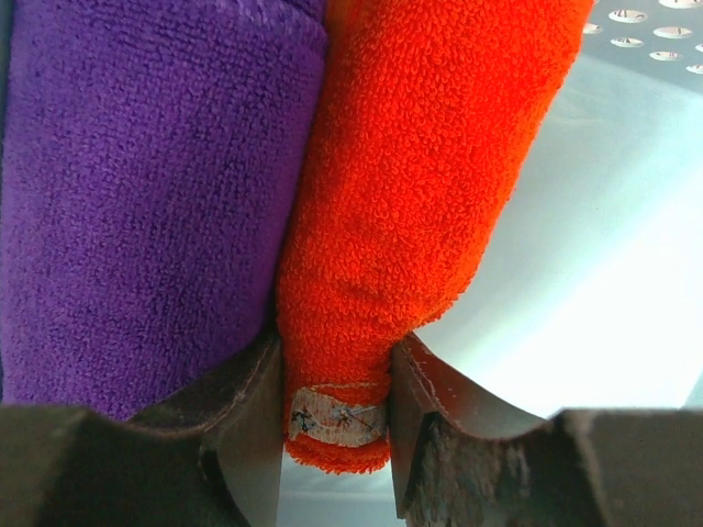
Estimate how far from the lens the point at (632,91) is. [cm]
The point at (632,91) sits about 17.3 cm away.
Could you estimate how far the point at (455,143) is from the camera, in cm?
Estimated at 10.4 cm.
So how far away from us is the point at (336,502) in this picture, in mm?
Looks like 209 mm.
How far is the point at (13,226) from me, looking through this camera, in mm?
Estimated at 117 mm.
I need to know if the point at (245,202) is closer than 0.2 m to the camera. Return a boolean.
True
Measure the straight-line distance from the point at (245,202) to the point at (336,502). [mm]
roughly 155 mm
